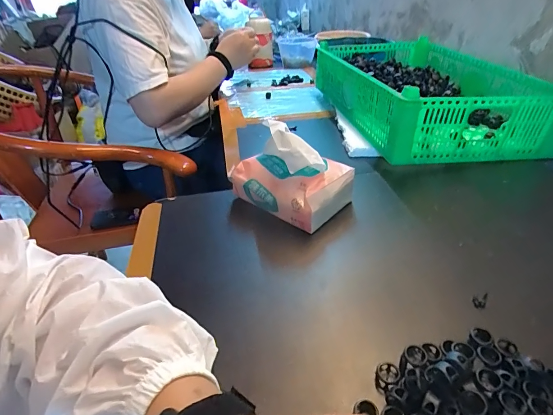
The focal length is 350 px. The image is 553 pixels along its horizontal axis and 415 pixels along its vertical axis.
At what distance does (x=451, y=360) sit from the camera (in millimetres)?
254

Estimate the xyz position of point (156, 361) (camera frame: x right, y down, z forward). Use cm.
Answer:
(-7.4, 9.4, 21.8)

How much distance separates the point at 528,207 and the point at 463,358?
270 mm

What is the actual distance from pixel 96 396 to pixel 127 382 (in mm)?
19

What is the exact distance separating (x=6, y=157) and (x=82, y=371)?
3.263ft

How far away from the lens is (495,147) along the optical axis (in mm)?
543

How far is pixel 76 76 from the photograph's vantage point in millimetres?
1069

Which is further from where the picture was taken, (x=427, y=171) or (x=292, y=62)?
(x=292, y=62)

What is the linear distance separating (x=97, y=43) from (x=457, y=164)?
0.750m

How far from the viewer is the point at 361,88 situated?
0.619 meters

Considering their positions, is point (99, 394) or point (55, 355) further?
point (55, 355)

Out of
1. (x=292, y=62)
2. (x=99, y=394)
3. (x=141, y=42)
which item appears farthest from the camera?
(x=292, y=62)

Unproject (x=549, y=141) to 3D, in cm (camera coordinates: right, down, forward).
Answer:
(42.7, -10.4, 54.1)

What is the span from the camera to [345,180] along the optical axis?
0.431 meters

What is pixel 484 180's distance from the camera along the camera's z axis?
0.496 meters

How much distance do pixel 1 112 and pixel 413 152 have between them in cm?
194.5

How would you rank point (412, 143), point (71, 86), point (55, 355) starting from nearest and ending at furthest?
point (55, 355) → point (412, 143) → point (71, 86)

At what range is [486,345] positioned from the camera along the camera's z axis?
27.7 centimetres

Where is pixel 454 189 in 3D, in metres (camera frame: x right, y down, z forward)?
(0.248, -0.026, 0.482)

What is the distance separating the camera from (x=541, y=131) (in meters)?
0.532

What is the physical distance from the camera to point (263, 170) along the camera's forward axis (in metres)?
0.452

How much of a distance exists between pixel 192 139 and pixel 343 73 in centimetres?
46.0

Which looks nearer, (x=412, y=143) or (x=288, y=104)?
(x=412, y=143)
